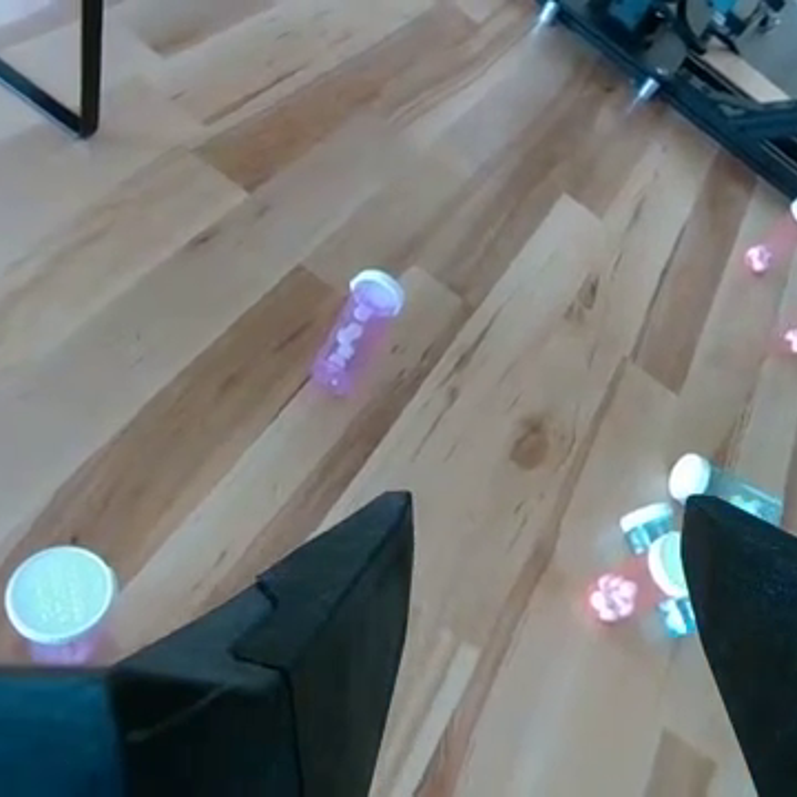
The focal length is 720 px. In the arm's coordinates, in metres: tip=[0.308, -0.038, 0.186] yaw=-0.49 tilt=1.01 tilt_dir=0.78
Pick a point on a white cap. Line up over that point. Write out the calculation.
White cap: at (60, 590)
Spot straight below the gripper: (286, 734)
Offset right in the image ~ -0.079 m
Offset up in the image ~ 0.023 m
Image right, in the arm's axes = (cos(yaw), sin(yaw)) = (cos(-0.49), sin(-0.49)) = (0.882, -0.471)
Image up, in the arm's axes = (-sin(yaw), cos(yaw)) = (0.471, 0.882)
Move = offset right * image right + offset up * image up = -0.079 * (0.882, -0.471) + 0.023 * (0.471, 0.882) = (-0.059, 0.057) m
New position = tip + move = (0.308, -0.038) + (-0.059, 0.057) = (0.249, 0.019) m
Distance to move = sqrt((-0.059)**2 + 0.057**2) = 0.082 m
Lined up before the move (within 0.02 m)? 0.082 >= 0.02, so no
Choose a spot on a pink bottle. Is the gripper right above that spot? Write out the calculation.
Pink bottle: at (370, 311)
Spot straight below the gripper: (286, 734)
Offset right in the image ~ 0.007 m
Offset up in the image ~ 0.195 m
Image right, in the arm's axes = (cos(yaw), sin(yaw)) = (cos(-0.49), sin(-0.49)) = (0.882, -0.471)
Image up, in the arm's axes = (-sin(yaw), cos(yaw)) = (0.471, 0.882)
Move = offset right * image right + offset up * image up = 0.007 * (0.882, -0.471) + 0.195 * (0.471, 0.882) = (0.098, 0.169) m
New position = tip + move = (0.308, -0.038) + (0.098, 0.169) = (0.406, 0.131) m
Distance to move = sqrt(0.098**2 + 0.169**2) = 0.195 m
Lined up (within 0.02 m)? 0.195 >= 0.02, so no
